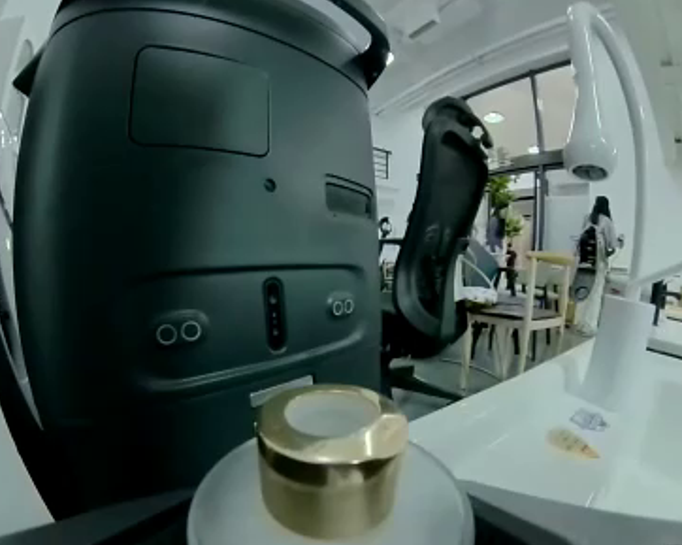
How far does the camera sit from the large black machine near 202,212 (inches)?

11.3

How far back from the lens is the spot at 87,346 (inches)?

8.3

